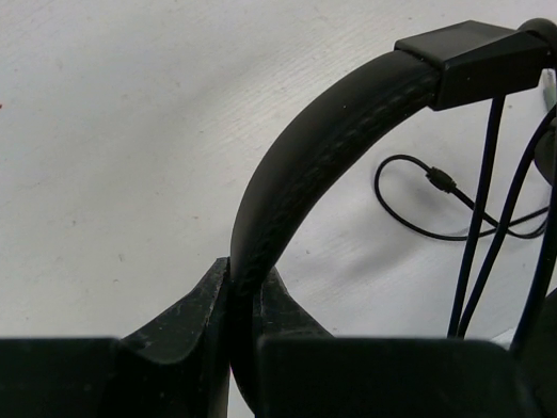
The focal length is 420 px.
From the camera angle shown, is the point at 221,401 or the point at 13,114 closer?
the point at 221,401

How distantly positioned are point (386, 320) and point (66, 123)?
11.37 inches

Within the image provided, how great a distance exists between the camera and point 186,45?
12.12 inches

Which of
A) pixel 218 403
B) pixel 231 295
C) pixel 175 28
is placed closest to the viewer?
pixel 218 403

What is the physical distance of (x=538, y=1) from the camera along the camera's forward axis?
313 millimetres

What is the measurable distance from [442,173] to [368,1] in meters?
0.137

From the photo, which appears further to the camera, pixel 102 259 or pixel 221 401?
pixel 102 259

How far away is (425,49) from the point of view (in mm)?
98

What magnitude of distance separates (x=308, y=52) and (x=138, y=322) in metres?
0.244

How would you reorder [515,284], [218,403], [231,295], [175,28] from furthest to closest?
1. [515,284]
2. [175,28]
3. [231,295]
4. [218,403]

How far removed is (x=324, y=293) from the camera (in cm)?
32.7

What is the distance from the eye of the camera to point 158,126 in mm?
312

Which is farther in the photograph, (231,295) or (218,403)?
(231,295)

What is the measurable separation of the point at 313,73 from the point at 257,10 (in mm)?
60

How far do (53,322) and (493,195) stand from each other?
1.170 feet

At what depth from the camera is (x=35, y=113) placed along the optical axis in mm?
308

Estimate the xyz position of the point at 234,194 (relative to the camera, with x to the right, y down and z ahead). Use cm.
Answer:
(-3.4, -1.1, 31.8)

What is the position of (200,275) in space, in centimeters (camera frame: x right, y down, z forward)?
(-6.1, 5.2, 32.3)

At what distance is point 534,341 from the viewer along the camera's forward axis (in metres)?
0.161

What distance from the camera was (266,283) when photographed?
115mm

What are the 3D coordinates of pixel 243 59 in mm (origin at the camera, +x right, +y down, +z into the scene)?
(-26, -110, 310)

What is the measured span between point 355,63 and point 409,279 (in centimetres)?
16.9

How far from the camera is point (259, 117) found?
31.4 centimetres
